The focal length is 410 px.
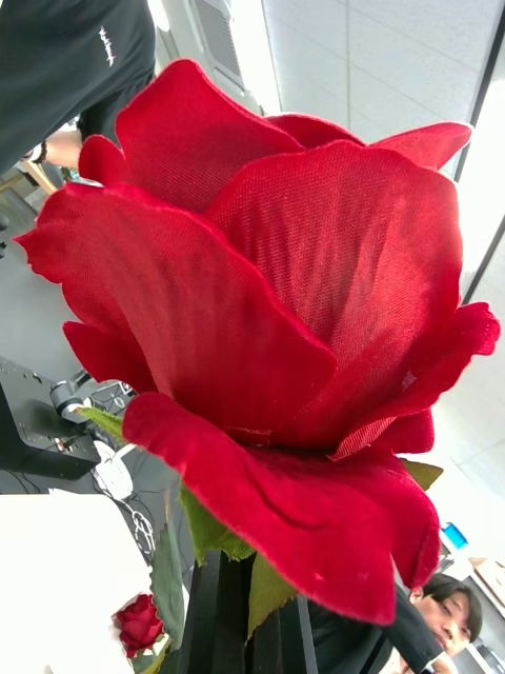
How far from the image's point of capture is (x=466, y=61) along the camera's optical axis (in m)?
1.993

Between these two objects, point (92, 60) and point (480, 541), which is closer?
point (92, 60)

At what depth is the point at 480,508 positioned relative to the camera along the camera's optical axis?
468.2cm

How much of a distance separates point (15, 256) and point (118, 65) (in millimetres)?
4044

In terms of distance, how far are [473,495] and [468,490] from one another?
0.074 metres

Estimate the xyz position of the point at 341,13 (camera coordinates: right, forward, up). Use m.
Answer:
(0.542, 2.424, 1.928)

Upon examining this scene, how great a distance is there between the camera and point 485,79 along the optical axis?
1964mm

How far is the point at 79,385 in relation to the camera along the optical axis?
7.608ft

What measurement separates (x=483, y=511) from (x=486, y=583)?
0.746 meters

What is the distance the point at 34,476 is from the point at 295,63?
3243mm

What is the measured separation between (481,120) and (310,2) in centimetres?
135.5

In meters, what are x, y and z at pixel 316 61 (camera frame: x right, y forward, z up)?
(0.459, 2.847, 1.922)

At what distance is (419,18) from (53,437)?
2.853 meters

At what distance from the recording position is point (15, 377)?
220.6 cm

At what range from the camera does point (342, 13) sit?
7.931 feet

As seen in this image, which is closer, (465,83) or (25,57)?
(25,57)

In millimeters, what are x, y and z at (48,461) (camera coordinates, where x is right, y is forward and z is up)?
(-1039, 2117, -644)

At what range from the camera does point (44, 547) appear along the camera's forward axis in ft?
2.257

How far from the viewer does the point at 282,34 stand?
9.714 feet

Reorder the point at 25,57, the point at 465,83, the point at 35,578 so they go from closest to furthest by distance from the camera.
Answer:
the point at 25,57
the point at 35,578
the point at 465,83

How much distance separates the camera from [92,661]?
0.606m

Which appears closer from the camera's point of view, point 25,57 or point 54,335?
point 25,57

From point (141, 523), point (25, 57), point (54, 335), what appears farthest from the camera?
point (54, 335)
